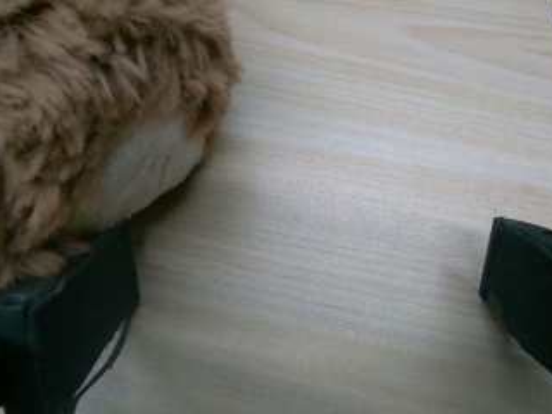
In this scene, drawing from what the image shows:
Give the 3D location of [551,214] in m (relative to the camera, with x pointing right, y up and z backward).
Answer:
(0.082, -0.002, -0.110)

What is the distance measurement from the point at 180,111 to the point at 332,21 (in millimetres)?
96

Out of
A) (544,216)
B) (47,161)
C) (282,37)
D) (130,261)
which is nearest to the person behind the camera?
(47,161)

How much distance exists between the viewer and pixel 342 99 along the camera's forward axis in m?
0.13

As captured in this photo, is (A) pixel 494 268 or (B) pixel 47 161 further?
(A) pixel 494 268

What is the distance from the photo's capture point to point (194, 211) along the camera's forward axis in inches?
4.42

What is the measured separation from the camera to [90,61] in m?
0.06

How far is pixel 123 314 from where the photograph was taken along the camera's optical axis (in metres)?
0.08

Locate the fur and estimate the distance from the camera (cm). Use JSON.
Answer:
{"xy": [40, 130], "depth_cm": 5.9}

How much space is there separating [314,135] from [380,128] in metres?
0.02

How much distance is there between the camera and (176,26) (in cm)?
7.4

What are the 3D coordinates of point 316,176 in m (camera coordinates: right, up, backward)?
(0.013, 0.009, -0.117)

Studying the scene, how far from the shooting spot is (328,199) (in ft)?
0.37

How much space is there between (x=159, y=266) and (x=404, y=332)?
68 millimetres

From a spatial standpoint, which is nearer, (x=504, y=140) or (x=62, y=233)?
(x=62, y=233)

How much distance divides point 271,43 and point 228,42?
0.203 feet

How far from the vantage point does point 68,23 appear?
6.1 centimetres

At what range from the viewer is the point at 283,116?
12.8cm
